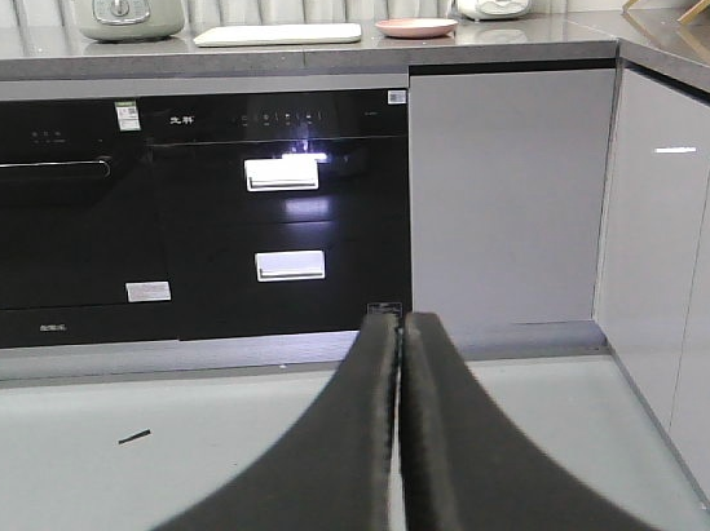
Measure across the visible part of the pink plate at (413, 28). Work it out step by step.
True size ≈ 17.8 cm
Opposite edges: (378, 28), (454, 28)
Size in the image = 454 - 378 = 76 px
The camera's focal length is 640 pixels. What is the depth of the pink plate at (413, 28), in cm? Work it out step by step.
Depth = focal length * true size / size in the image = 640 * 17.8 / 76 = 149.9 cm
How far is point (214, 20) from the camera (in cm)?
193.8
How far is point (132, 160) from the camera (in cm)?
144.4
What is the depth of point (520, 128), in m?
1.457
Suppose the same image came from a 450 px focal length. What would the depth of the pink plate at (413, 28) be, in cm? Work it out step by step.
Depth = focal length * true size / size in the image = 450 * 17.8 / 76 = 105.4 cm
